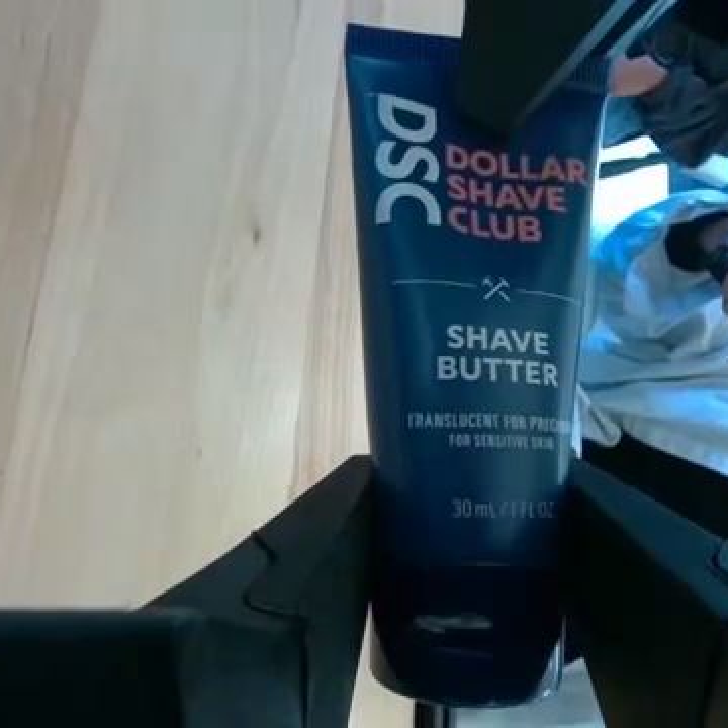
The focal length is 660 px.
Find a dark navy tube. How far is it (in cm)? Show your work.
Position in the image: (470, 195)
Endpoints: (365, 366), (575, 366)
Size in pixels = 575 − 365 = 210 px
Real size ≈ 3.0 cm
Depth = focal length × real size ÷ size in pixels = 660 × 3.0 ÷ 210 = 9.4 cm
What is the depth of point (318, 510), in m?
0.082
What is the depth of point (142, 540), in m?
0.181
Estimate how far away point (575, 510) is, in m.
0.092
